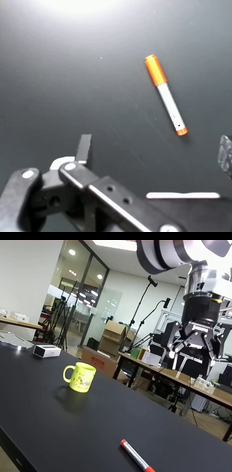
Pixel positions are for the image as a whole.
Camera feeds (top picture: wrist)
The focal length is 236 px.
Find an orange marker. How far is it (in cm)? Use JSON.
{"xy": [171, 104], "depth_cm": 38.2}
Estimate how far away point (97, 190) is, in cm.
9.1
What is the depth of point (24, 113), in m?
0.44
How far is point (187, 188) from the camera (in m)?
0.42
